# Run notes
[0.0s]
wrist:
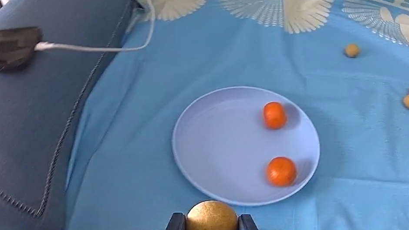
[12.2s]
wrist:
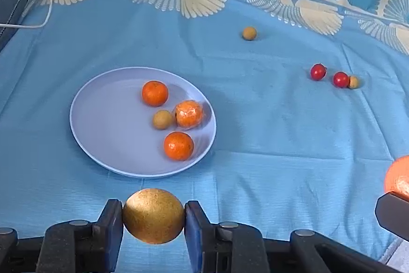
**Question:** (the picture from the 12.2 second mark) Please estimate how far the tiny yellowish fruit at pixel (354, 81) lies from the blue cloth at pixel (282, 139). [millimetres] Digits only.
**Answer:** 233

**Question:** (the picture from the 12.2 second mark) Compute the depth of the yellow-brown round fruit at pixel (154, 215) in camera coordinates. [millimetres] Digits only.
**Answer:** 131

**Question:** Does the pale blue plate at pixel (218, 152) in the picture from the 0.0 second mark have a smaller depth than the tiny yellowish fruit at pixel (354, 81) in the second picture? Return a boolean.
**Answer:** true

